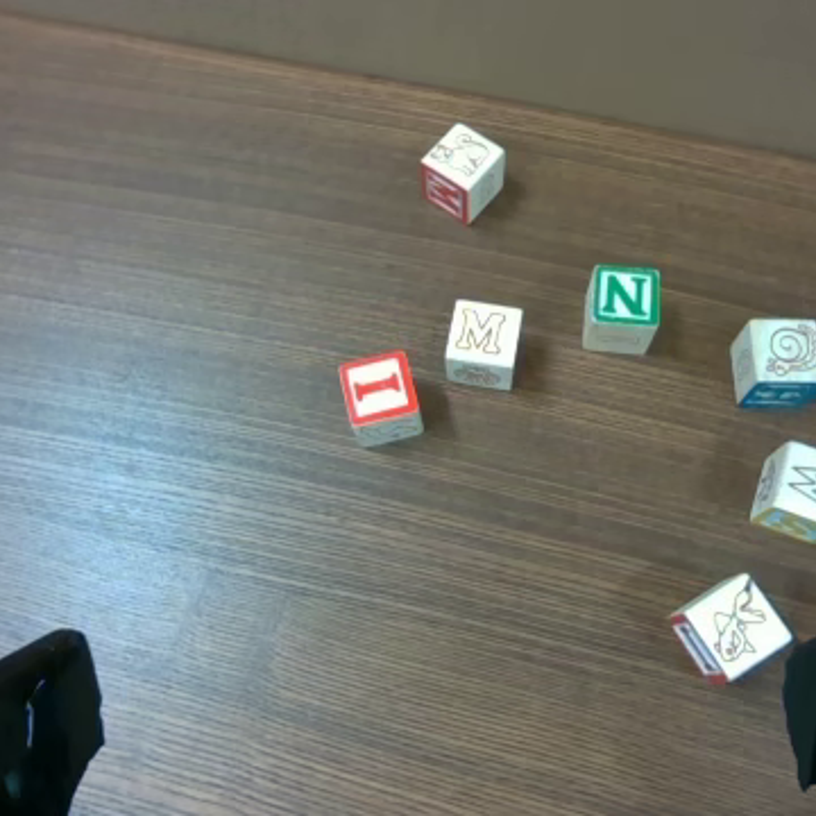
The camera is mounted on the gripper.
How wide do my fingers need to spread to hold the topmost cube located at [461, 162]? Answer: about 3.7 centimetres
